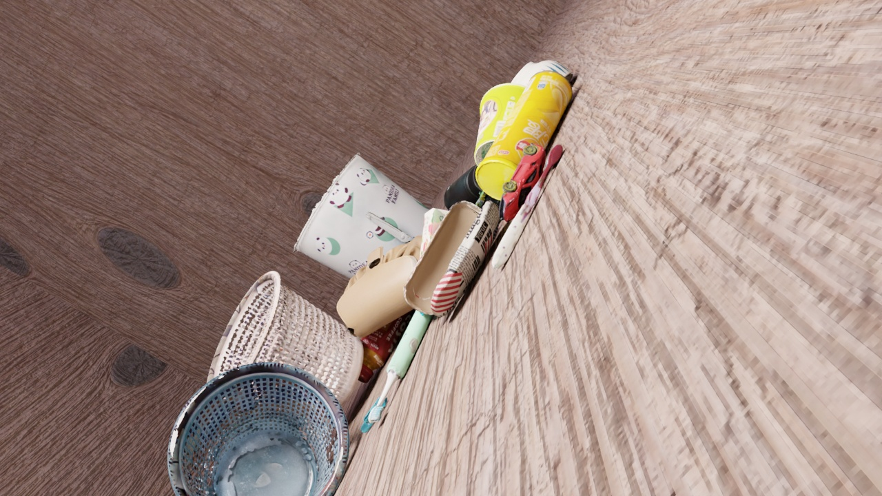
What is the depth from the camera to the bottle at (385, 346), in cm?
112.2
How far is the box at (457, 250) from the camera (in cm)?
79.1
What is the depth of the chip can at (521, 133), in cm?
88.5
